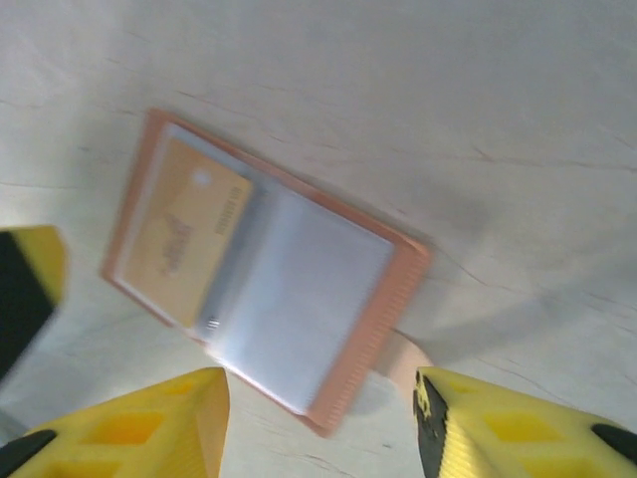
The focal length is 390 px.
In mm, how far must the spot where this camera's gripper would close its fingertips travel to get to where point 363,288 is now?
87

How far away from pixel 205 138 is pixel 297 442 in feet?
0.531

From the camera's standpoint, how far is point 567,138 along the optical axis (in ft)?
0.475

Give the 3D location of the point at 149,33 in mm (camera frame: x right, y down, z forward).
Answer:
(-87, -109, 204)

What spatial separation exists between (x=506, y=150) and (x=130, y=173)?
7.46 inches

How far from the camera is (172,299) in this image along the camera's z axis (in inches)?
8.48

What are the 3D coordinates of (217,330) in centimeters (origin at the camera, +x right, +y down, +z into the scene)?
(-5.1, 4.8, 20.8)

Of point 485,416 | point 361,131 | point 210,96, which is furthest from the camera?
point 210,96

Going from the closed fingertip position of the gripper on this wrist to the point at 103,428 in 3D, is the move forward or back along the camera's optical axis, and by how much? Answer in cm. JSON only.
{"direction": "back", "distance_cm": 2.5}

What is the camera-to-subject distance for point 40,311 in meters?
0.146

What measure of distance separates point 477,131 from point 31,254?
0.581ft

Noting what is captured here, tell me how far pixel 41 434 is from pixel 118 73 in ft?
0.673

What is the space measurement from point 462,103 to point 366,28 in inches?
2.05

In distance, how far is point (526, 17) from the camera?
5.72 inches

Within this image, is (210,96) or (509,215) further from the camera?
(210,96)

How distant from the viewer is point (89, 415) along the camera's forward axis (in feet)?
0.225

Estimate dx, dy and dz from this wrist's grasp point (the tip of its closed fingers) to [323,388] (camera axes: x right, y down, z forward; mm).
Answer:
(3, 37, 97)

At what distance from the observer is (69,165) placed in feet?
0.768

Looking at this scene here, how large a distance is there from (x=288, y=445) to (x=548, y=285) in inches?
5.74

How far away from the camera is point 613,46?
13.7 cm

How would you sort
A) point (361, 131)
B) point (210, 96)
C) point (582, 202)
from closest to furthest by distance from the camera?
point (582, 202) → point (361, 131) → point (210, 96)

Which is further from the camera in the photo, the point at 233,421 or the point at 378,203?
the point at 233,421

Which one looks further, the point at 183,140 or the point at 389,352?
the point at 183,140

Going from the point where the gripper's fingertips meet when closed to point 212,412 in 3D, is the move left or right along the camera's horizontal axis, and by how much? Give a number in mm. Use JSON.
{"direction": "left", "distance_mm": 23}

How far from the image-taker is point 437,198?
163 millimetres

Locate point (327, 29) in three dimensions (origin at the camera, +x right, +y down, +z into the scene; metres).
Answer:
(0.006, -0.093, 0.172)

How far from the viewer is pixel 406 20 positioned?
0.525 feet
